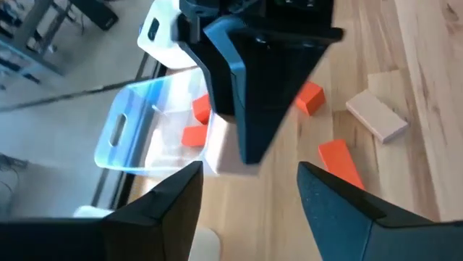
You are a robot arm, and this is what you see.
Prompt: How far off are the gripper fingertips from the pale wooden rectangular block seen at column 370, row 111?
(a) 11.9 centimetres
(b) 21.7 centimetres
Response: b

